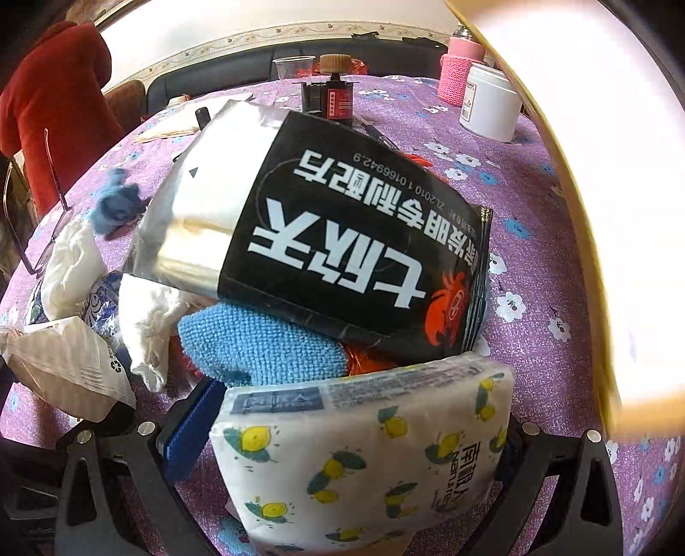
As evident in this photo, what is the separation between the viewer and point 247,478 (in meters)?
0.049

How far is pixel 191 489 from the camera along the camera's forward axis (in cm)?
9.3

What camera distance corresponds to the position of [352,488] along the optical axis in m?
0.053

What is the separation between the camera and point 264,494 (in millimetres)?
50

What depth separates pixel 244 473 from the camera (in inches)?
1.95

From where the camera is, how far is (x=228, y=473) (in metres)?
0.050
